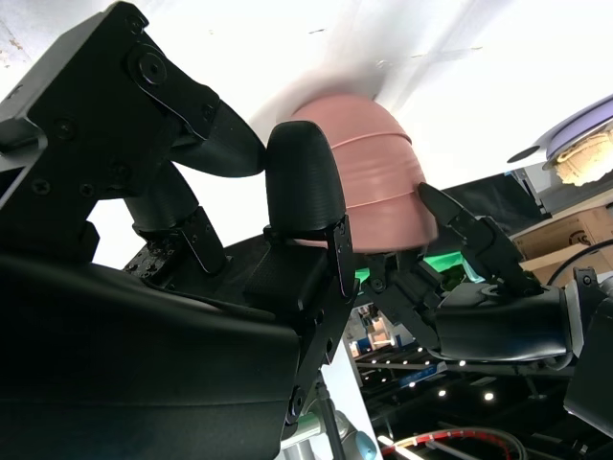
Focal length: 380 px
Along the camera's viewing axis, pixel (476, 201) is 97.5 centimeters out.
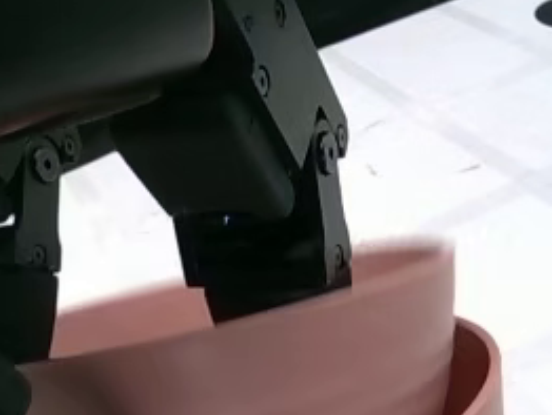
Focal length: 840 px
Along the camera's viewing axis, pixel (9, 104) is 7.8 centimeters out.
